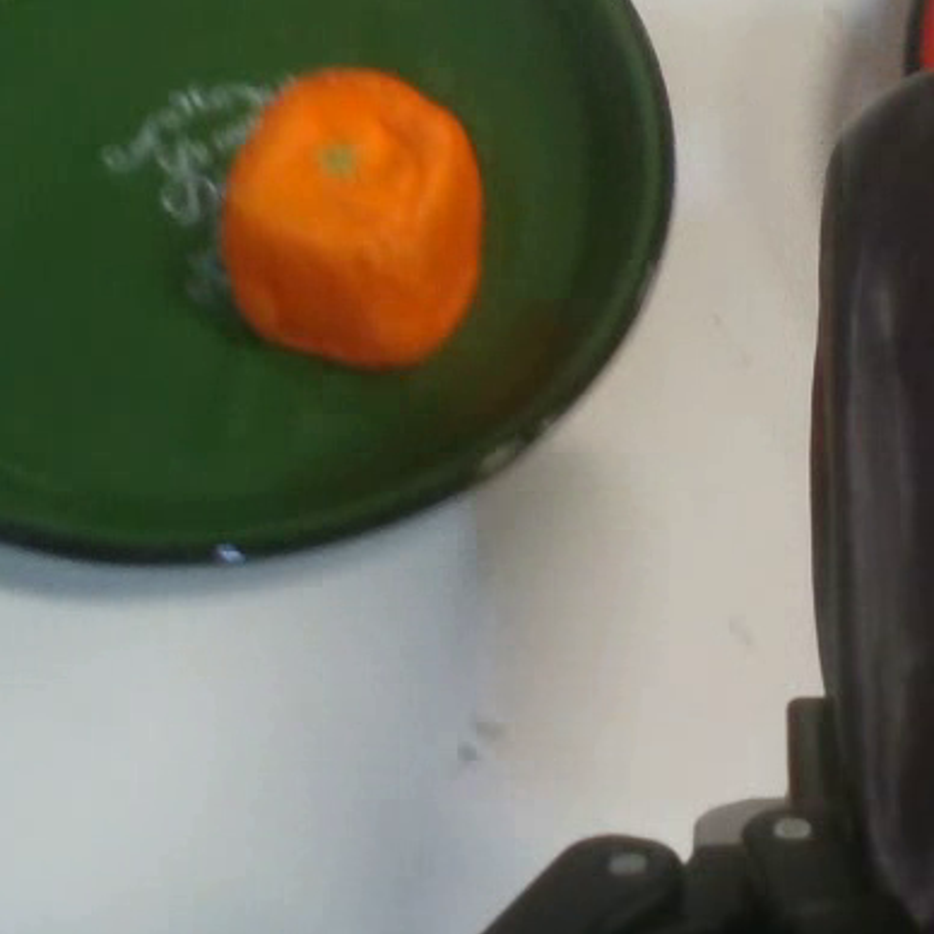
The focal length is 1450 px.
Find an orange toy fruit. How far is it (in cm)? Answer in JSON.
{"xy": [350, 227], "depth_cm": 32.5}
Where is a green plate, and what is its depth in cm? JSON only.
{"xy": [95, 408], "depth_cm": 34.6}
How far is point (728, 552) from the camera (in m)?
0.357
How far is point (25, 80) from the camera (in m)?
0.376
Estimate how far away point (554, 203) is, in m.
0.385
